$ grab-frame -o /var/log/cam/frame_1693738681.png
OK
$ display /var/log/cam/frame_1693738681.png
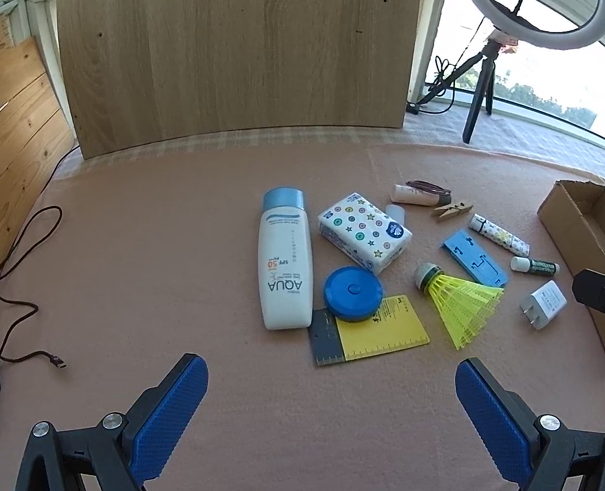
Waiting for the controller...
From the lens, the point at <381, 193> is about thirty-four centimetres away.
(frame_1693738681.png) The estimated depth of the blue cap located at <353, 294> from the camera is twenty-four centimetres.
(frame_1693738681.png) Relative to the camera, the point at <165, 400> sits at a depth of eight centimetres.
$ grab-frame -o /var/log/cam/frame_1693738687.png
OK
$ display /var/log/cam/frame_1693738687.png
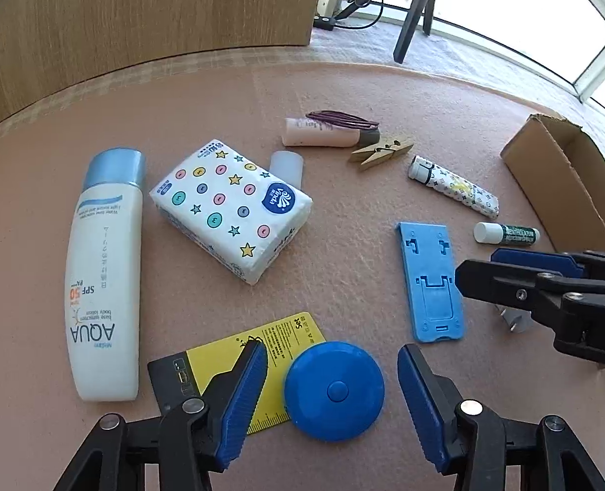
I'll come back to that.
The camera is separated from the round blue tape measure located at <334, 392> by twelve centimetres.
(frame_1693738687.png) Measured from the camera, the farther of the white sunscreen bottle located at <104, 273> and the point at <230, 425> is the white sunscreen bottle located at <104, 273>.
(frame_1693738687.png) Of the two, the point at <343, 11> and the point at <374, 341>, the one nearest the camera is the point at <374, 341>.
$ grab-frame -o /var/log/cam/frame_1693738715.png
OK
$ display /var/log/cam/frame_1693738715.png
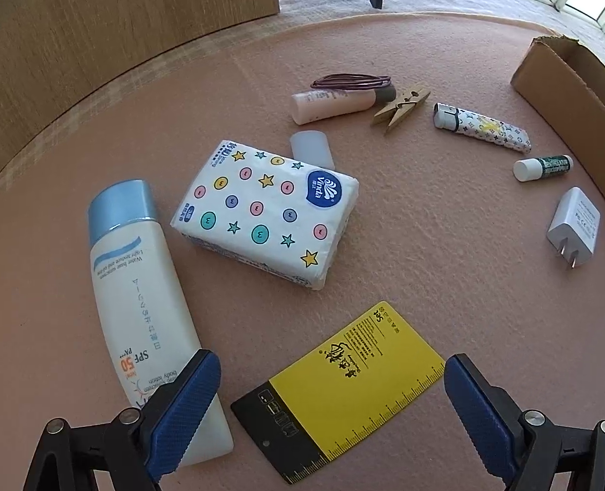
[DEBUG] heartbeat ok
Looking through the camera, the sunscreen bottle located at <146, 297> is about twelve centimetres away.
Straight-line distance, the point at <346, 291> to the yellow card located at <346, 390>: five centimetres.
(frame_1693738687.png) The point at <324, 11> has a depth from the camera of thirty-four centimetres.
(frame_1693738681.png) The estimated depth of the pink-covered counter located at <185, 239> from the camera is thirty centimetres.
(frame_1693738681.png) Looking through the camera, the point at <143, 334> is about twenty-four centimetres away.
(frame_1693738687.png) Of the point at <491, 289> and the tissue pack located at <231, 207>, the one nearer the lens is the point at <491, 289>.
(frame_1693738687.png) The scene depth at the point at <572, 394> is fifteen centimetres.
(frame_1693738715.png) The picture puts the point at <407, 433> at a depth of twelve centimetres.
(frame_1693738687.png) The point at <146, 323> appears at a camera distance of fourteen centimetres.
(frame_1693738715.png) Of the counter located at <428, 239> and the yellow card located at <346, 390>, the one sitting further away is the counter.
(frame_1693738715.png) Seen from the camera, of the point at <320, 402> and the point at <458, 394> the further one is the point at <320, 402>.
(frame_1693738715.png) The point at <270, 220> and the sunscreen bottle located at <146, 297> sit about seven centimetres from each other.
